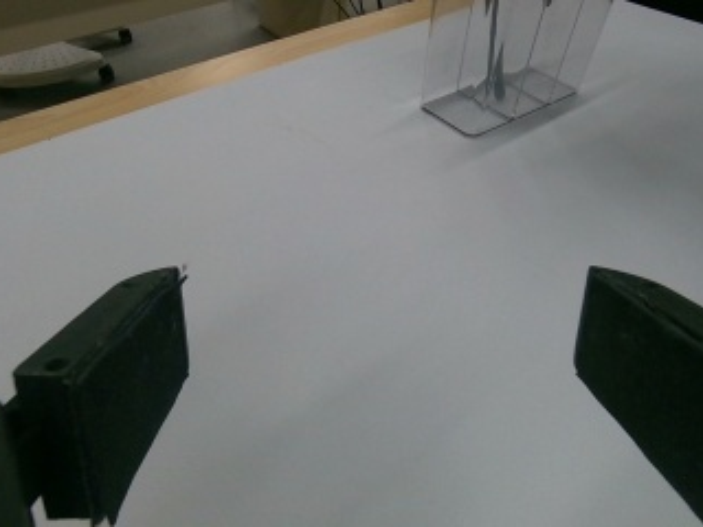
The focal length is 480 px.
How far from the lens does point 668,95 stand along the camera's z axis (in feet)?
1.298

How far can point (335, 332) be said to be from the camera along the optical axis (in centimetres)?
23.1

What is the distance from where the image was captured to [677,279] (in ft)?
0.843

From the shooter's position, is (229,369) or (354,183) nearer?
(229,369)

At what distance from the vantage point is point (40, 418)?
60 millimetres

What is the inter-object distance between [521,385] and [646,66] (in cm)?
36.7

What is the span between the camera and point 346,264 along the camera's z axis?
0.859 feet

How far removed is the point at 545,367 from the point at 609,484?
52mm

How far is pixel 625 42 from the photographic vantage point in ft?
1.534

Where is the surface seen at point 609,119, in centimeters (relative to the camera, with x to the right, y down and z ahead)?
(19.6, -11.0, 36.9)

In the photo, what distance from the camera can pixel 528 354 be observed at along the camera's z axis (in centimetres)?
22.4

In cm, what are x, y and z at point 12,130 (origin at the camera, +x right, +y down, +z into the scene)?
(-28.9, -11.3, 39.1)

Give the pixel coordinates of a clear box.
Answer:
[508,58]

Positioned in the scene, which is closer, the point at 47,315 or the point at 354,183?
the point at 47,315

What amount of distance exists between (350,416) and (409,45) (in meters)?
0.386

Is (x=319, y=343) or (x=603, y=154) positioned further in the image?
(x=603, y=154)

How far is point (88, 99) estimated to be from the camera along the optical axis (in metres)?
0.428

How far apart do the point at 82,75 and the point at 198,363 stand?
1.890 m
